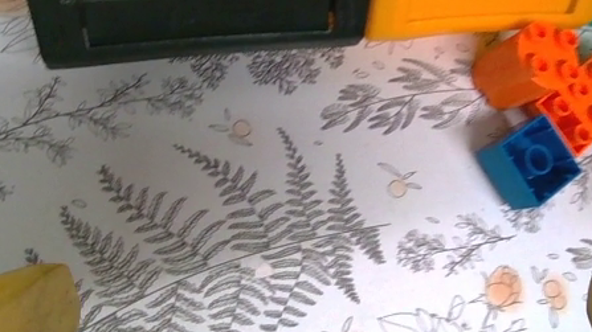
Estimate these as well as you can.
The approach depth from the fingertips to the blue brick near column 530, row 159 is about 5.1 in.
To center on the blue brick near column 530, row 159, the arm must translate right.
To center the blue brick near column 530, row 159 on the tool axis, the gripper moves 3.6 in right and 2.2 in down.
